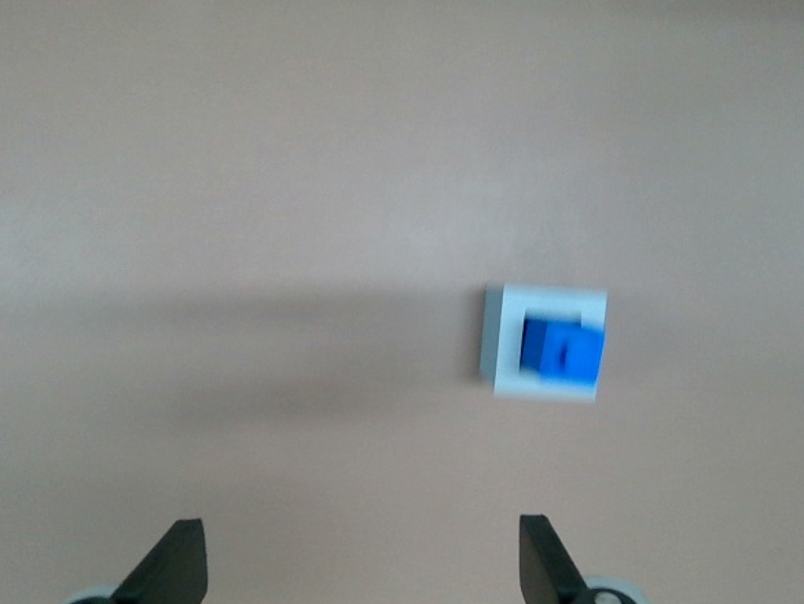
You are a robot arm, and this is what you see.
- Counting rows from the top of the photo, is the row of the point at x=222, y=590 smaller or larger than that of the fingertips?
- larger
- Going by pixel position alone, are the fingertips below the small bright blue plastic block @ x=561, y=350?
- yes
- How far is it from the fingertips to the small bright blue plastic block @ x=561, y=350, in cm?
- 28.7 cm
